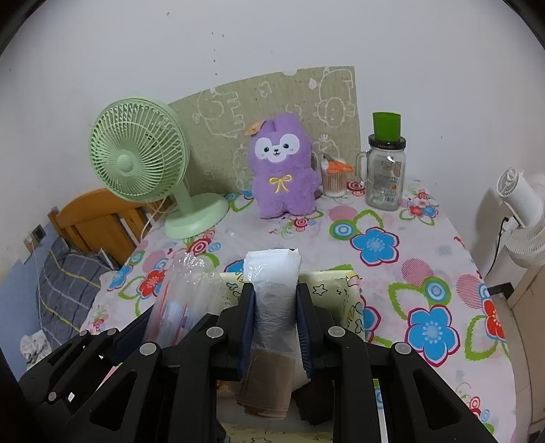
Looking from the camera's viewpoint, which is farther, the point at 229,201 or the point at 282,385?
the point at 229,201

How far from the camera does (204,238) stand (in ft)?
1.44

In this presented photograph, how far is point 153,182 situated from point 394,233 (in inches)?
17.11

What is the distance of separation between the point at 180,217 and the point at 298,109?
0.37 meters

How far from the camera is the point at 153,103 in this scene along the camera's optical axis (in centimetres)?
27.6

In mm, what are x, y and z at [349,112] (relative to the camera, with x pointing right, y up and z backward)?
(170, 246, -426)

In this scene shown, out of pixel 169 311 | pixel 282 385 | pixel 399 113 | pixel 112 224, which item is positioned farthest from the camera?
pixel 112 224

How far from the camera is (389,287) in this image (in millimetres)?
258

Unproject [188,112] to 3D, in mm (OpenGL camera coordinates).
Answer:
(-211, 276, -473)

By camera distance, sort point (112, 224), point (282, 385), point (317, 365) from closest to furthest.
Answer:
point (317, 365) → point (282, 385) → point (112, 224)

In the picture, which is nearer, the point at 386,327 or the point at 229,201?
the point at 386,327

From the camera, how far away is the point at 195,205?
519 millimetres

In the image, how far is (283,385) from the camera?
86mm

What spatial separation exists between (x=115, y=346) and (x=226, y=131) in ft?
1.65

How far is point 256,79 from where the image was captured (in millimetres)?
412

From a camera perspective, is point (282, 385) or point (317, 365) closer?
point (317, 365)

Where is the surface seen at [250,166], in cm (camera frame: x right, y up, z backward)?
(-4.6, 11.6, -45.4)

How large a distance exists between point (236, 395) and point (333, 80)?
0.52 meters

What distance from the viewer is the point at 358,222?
383mm

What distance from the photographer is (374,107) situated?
0.41 metres

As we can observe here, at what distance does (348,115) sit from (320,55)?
15.1 centimetres

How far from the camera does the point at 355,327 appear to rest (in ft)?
0.45

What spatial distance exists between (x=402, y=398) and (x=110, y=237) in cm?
103.1
